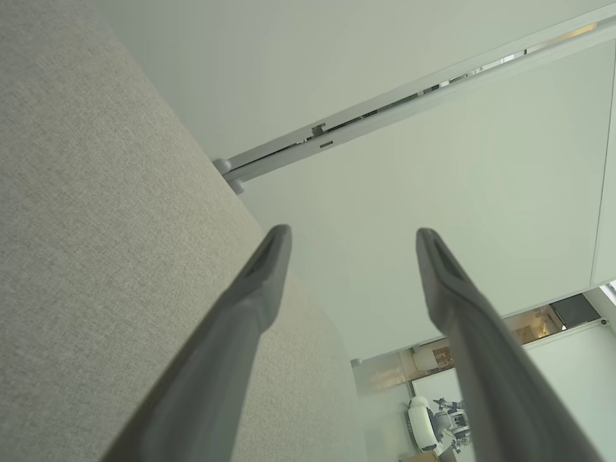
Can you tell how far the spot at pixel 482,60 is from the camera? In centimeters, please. 65.3 centimeters
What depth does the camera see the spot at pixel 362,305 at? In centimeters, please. 117.2 centimeters
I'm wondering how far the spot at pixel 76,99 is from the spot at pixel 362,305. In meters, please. 1.066 meters
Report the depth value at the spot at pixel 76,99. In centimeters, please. 25.5 centimeters
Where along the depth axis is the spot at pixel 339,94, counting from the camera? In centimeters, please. 70.7 centimeters
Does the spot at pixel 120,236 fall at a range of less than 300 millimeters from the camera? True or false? true
